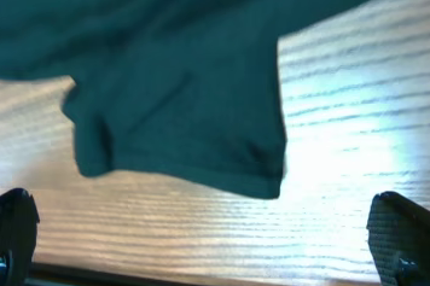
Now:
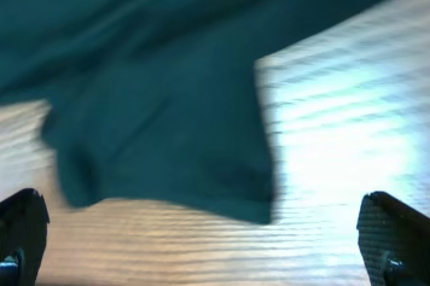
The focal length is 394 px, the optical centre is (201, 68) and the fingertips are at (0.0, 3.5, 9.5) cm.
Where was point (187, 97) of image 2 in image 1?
[206, 73]
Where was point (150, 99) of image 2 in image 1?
[170, 76]
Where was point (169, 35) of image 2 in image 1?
[194, 16]
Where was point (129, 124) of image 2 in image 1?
[147, 99]
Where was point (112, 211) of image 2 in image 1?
[121, 184]
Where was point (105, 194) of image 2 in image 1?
[117, 166]
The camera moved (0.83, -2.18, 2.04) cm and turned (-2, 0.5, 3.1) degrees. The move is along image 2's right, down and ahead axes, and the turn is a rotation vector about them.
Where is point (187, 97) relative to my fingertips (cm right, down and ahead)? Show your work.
Match in image 1: (206, 73)
Lens distortion: small
Corrected for the turn = (206, 73) rotated by (2, -0.5, -3.1) degrees = (202, 59)
Shift in y = 59 − 97 = -38 px
Pixels from centre = 59 − 68 = -9 px
Depth = (focal length × move down − pixels from centre × move ahead) ÷ shift = (394 × (-2.18) − (-9) × 2.04) ÷ (-38) = (-858.92 − (-18.36)) ÷ (-38) = -840.56 ÷ (-38) = 22.1 cm
Right of the camera = (x − centre x) × depth ÷ focal length = (187 − 201) × 22.1 ÷ 394 = -0.8 cm
Down from the camera = (y − centre y) × depth ÷ focal length = (97 − 68) × 22.1 ÷ 394 = 1.6 cm
Offset = (right, down, depth) − fingertips = (-0.8, 1.6, 22.1) − (0.0, 3.5, 9.5) = (-0.8, -1.9, 12.6) cm
Is that point where the fingertips would close? no
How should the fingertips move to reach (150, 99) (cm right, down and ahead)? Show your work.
Match in image 1: (170, 76)
Lens distortion: small
Corrected for the turn = (170, 76) rotated by (2, -0.5, -3.1) degrees = (167, 64)
Shift in y = 64 − 99 = -35 px
Pixels from centre = 64 − 68 = -4 px
Depth = (focal length × move down − pixels from centre × move ahead) ÷ shift = (394 × (-2.18) − (-4) × 2.04) ÷ (-35) = (-858.92 − (-8.16)) ÷ (-35) = -850.76 ÷ (-35) = 24.3 cm
Right of the camera = (x − centre x) × depth ÷ focal length = (150 − 201) × 24.3 ÷ 394 = -3.1 cm
Down from the camera = (y − centre y) × depth ÷ focal length = (99 − 68) × 24.3 ÷ 394 = 1.9 cm
Offset = (right, down, depth) − fingertips = (-3.1, 1.9, 24.3) − (0.0, 3.5, 9.5) = (-3.1, -1.6, 14.8) cm
Is that point where the fingertips would close? no
